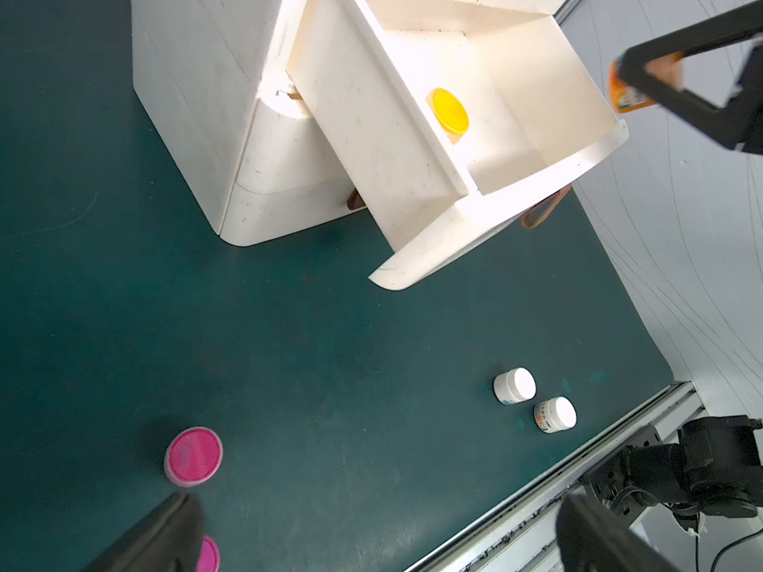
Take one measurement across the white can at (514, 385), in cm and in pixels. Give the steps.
True size ≈ 4.6 cm
Opposite edges: (494, 391), (534, 380)
Apparent size = sqrt((534 - 494)^2 + (391 - 380)^2) = 41 px
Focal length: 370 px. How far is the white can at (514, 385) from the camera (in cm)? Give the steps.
Distance from the camera = focal length * true size / apparent size = 370 * 4.6 / 41 = 41.5 cm
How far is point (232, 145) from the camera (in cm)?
25.2
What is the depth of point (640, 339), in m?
0.632
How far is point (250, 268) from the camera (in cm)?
33.5
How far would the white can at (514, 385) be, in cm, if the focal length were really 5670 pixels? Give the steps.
Distance from the camera = focal length * true size / apparent size = 5670 * 4.6 / 41 = 636.1 cm
